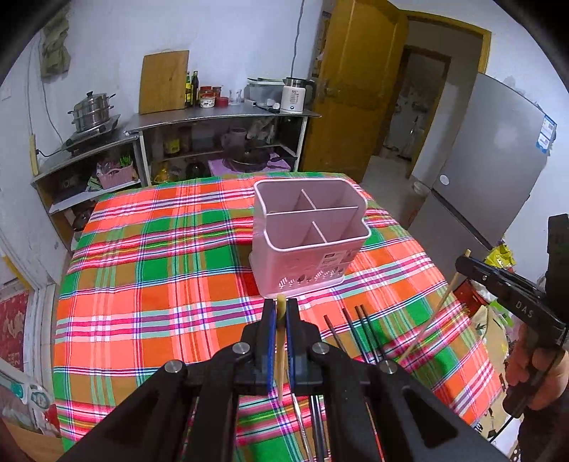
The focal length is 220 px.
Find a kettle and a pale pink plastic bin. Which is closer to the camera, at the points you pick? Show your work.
Kettle: pixel (293, 101), depth ≈ 111.5 cm
Pale pink plastic bin: pixel (311, 230), depth ≈ 29.0 cm
Depths: 29.0 < 111.5
Answer: pale pink plastic bin
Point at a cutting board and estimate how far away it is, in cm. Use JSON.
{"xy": [163, 89], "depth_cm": 97.3}
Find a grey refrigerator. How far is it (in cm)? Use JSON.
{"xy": [459, 203], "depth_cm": 83.3}
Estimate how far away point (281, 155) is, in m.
1.570
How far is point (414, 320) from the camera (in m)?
0.314
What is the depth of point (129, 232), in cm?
35.3
